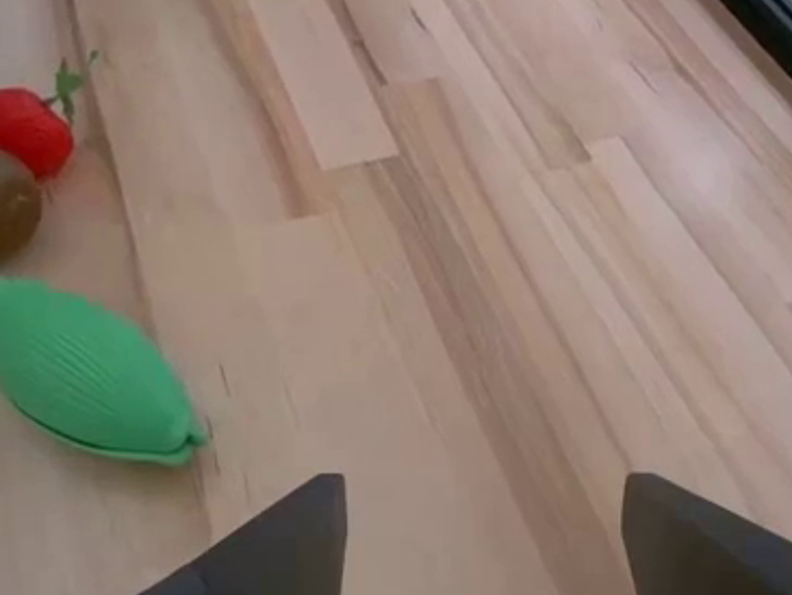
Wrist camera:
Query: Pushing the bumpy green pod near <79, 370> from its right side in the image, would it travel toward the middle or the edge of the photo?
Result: the edge
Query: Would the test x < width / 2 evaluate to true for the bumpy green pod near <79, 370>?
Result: yes
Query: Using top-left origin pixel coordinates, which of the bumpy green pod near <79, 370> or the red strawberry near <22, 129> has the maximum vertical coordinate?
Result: the bumpy green pod
